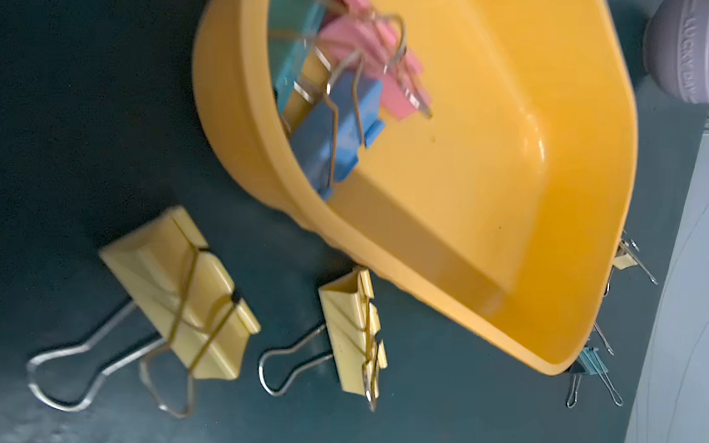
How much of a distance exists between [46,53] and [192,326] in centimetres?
7.9

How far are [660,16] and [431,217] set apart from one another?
13.43 inches

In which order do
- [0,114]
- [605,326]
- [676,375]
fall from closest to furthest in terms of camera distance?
1. [0,114]
2. [605,326]
3. [676,375]

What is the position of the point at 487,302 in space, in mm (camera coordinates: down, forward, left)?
(49, 263, -87)

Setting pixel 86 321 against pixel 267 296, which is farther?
pixel 267 296

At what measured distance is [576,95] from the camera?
250mm

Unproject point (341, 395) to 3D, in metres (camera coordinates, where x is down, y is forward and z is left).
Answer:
(0.080, 0.204, 0.005)

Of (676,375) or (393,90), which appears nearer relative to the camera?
(393,90)

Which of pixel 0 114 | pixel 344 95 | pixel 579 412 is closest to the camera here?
pixel 0 114

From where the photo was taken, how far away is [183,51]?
157 millimetres

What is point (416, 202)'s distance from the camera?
0.728 feet

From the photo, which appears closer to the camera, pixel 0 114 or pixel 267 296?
pixel 0 114

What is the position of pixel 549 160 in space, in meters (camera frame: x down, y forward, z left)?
(-0.039, 0.286, -0.137)

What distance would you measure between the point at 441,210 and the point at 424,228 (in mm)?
15

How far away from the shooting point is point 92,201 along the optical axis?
14.4 cm

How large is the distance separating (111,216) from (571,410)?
411 millimetres

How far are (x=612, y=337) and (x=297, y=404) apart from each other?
40.7 cm

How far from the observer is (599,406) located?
429mm

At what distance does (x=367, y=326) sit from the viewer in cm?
18.8

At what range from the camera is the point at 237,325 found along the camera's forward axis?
0.527 feet

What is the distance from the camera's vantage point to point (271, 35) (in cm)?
15.2

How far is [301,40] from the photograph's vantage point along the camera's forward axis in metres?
0.153

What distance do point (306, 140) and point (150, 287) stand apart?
0.223 feet
